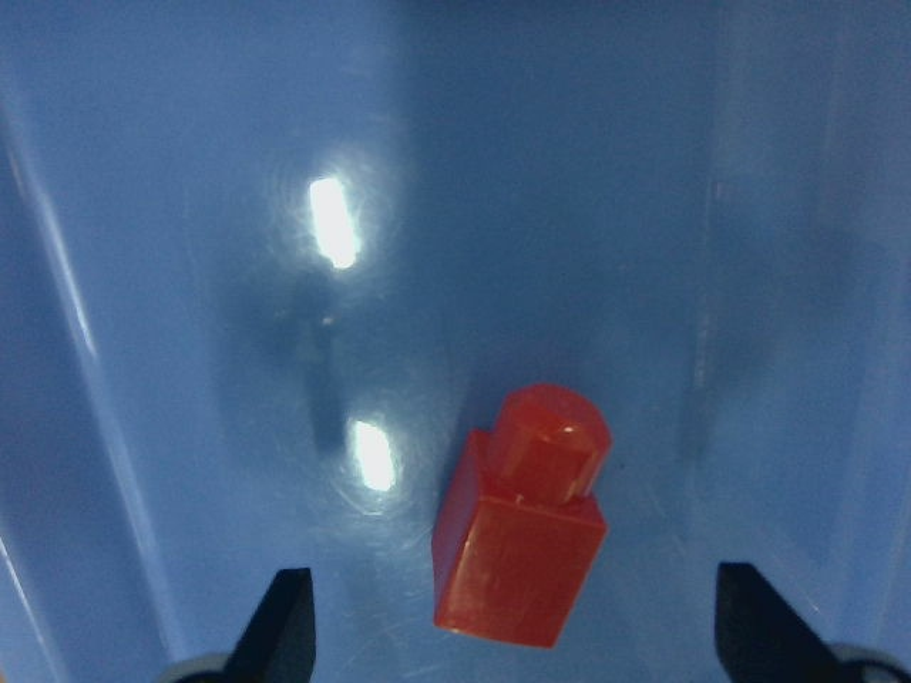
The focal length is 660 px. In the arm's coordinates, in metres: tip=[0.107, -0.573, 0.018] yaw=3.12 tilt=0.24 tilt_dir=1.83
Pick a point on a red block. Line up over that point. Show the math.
Red block: at (520, 532)
Spot straight below the gripper: (510, 580)
Gap right in the image ~ 0.002 m
Gap up in the image ~ 0.016 m
Image right, in the arm's axes = (cos(yaw), sin(yaw)) = (cos(3.12), sin(3.12)) = (-1.000, 0.022)
Image up, in the arm's axes = (-sin(yaw), cos(yaw)) = (-0.022, -1.000)
Move = gap right * image right + gap up * image up = 0.002 * (-1.000, 0.022) + 0.016 * (-0.022, -1.000) = (-0.002, -0.016) m
New position = tip + move = (0.107, -0.573) + (-0.002, -0.016) = (0.105, -0.589) m
Length of the move = sqrt((-0.002)**2 + (-0.016)**2) = 0.016 m
Already lined up (within 0.02 m)? 0.016 < 0.02, so yes
